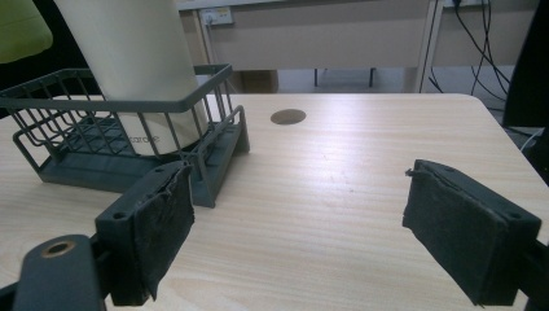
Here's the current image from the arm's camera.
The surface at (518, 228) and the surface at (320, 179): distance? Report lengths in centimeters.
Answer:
Around 22 centimeters.
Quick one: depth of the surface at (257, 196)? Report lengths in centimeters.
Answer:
Close to 27 centimeters.
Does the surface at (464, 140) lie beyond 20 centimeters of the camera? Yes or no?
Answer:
yes
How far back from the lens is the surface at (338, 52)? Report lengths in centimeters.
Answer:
It's about 150 centimeters away.
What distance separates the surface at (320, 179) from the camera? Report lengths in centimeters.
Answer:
28 centimeters from the camera.
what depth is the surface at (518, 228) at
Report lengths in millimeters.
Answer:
61 millimeters from the camera.
